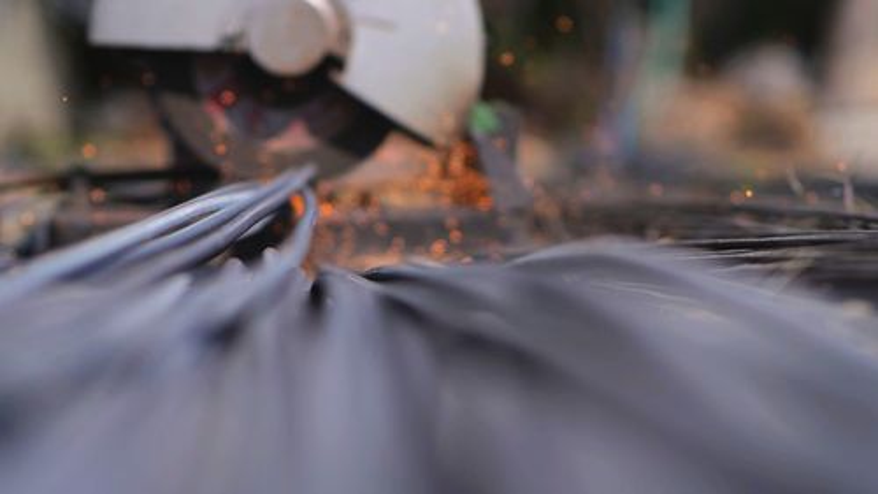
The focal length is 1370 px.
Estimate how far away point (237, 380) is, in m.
0.767
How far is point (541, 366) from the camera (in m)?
0.775
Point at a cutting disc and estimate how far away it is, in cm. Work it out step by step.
Position in the image: (264, 116)
Opposite edges: (155, 94), (381, 141)
Size in the image = sqrt((381 - 155)**2 + (141 - 94)**2) = 231 px
Actual size ~ 25.0 cm
Depth = focal length * actual size / size in the image = 1370 * 25.0 / 231 = 148.3 cm
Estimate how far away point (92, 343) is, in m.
0.753
